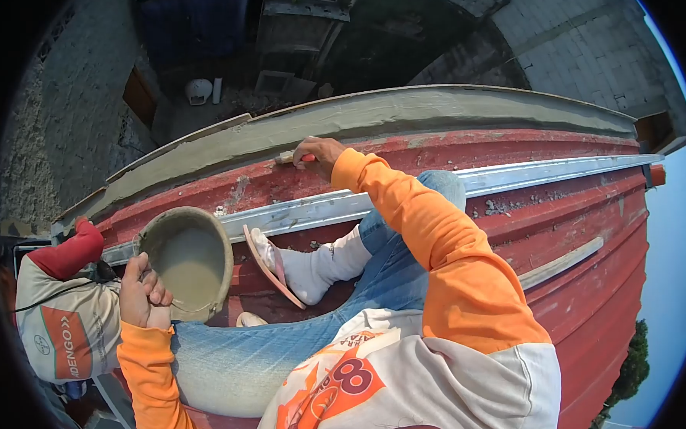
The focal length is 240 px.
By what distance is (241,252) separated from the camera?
583mm

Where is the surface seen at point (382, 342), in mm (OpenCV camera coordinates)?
(54, 179, 291)

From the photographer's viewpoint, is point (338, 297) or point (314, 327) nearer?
point (314, 327)

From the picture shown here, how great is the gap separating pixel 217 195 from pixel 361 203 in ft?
1.281

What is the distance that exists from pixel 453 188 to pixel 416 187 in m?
0.141

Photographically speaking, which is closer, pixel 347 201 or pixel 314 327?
pixel 314 327

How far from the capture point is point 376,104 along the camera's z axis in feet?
1.808

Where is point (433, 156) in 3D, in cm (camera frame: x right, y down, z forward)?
(23.6, -15.2, 56.9)

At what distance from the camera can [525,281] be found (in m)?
0.525

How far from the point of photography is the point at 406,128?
22.47 inches

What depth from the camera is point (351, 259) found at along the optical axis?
487 millimetres

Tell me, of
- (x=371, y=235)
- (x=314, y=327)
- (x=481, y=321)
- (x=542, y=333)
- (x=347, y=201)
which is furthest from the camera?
(x=347, y=201)

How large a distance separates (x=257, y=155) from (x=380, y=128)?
326mm

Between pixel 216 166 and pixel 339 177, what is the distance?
411 millimetres

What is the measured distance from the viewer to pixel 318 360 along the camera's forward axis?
0.294m

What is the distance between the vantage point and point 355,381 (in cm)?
19.4

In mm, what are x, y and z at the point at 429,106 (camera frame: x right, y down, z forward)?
(223, -285, 539)

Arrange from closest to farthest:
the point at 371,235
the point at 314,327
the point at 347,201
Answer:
the point at 314,327 → the point at 371,235 → the point at 347,201

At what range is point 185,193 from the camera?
0.556 metres

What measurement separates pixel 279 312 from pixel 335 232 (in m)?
0.272

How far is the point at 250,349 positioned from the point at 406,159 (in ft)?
1.743

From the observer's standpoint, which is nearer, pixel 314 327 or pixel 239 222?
pixel 314 327

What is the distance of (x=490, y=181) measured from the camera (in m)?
0.530
